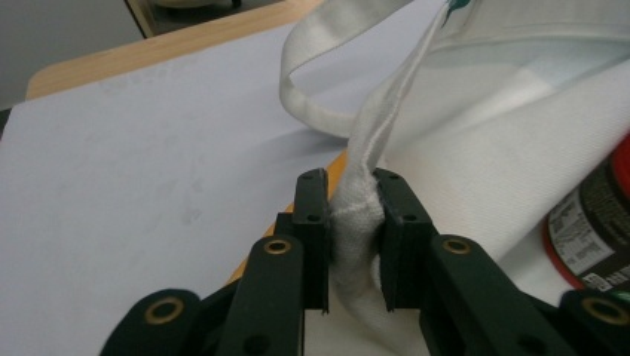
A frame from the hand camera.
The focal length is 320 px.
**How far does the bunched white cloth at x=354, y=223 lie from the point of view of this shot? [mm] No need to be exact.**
87 mm.

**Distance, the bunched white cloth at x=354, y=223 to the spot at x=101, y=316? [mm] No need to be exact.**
150 mm.

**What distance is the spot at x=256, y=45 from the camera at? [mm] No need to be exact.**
304 mm.

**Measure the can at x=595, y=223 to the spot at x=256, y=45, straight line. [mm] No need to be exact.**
283 mm.

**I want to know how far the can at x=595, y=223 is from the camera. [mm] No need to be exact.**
132 mm.

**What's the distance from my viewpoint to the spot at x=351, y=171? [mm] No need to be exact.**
98 mm.

